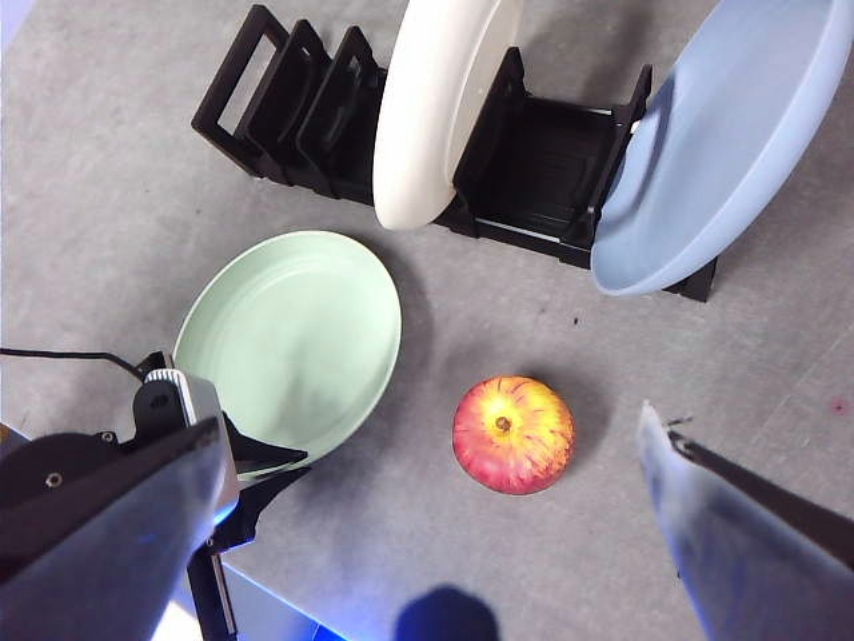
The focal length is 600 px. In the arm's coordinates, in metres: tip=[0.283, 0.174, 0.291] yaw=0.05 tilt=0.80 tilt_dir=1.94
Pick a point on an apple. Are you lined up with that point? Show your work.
Apple: at (514, 430)
Where the gripper would land if lowered straight down: (568, 516)
Offset right in the picture ≈ -0.021 m
Offset up in the picture ≈ 0.042 m
Picture right, in the arm's axes = (cos(yaw), sin(yaw)) = (cos(0.05), sin(0.05)) = (0.999, 0.050)
Picture up, in the arm's axes = (-sin(yaw), cos(yaw)) = (-0.050, 0.999)
Move = offset right × picture right + offset up × picture up = -0.021 × (0.999, 0.050) + 0.042 × (-0.050, 0.999) = (-0.023, 0.041) m
Target = tip + move = (0.283, 0.174) + (-0.023, 0.041) = (0.260, 0.215) m
Distance to move = √((-0.023)² + 0.041²) = 0.047 m
Lined up (within 0.02 m)? 0.047 ≥ 0.02, so no
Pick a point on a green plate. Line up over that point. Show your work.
Green plate: at (291, 330)
Where the gripper would land if lowered straight down: (568, 516)
Offset right in the picture ≈ -0.209 m
Offset up in the picture ≈ 0.145 m
Picture right, in the arm's axes = (cos(yaw), sin(yaw)) = (cos(0.05), sin(0.05)) = (0.999, 0.050)
Picture up, in the arm's axes = (-sin(yaw), cos(yaw)) = (-0.050, 0.999)
Move = offset right × picture right + offset up × picture up = -0.209 × (0.999, 0.050) + 0.145 × (-0.050, 0.999) = (-0.216, 0.134) m
Target = tip + move = (0.283, 0.174) + (-0.216, 0.134) = (0.067, 0.308) m
Distance to move = √((-0.216)² + 0.134²) = 0.254 m
Lined up before moving (within 0.02 m)? 0.254 ≥ 0.02, so no
